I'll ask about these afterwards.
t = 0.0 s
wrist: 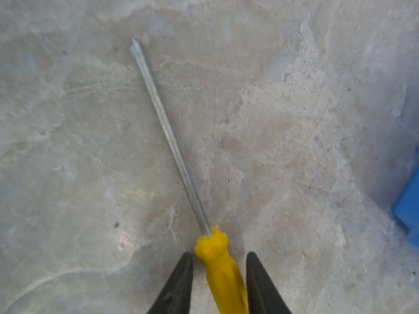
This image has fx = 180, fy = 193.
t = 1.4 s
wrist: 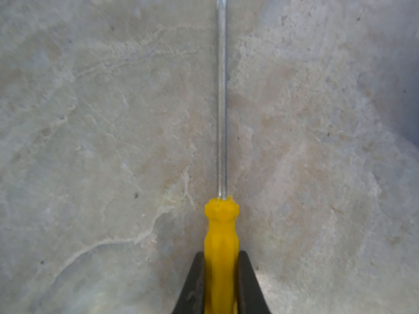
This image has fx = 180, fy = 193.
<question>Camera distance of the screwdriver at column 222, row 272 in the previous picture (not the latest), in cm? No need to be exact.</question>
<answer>About 9cm from the camera.</answer>
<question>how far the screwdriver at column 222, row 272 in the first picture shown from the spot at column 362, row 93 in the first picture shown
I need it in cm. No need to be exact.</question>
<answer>I'd say 13cm.</answer>
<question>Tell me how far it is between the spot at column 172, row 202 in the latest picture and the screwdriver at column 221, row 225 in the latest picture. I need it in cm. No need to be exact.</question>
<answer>That's roughly 3cm.</answer>
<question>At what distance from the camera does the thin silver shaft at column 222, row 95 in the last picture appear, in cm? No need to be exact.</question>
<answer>Its depth is about 9cm.</answer>
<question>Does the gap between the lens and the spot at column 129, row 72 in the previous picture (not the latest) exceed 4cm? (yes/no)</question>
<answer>Yes</answer>
